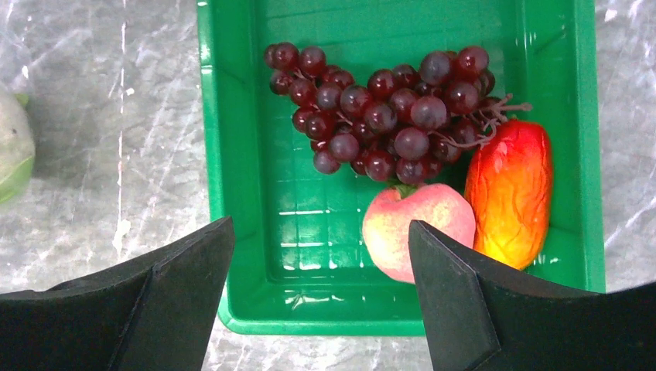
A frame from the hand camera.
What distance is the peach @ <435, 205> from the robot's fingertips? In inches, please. Something like 3.5 in.
